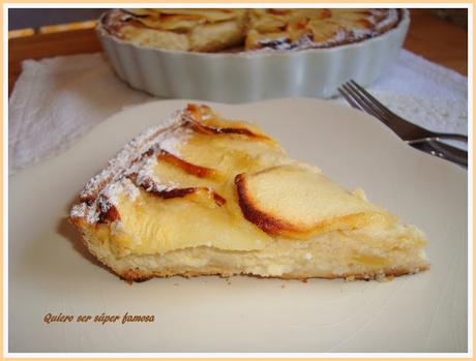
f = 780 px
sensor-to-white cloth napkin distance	52.1 centimeters
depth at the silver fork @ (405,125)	44.3 centimeters
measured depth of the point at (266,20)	52.9 centimeters
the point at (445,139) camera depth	43.6 centimeters
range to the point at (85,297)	33.9 centimeters
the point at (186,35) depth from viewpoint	51.8 centimeters
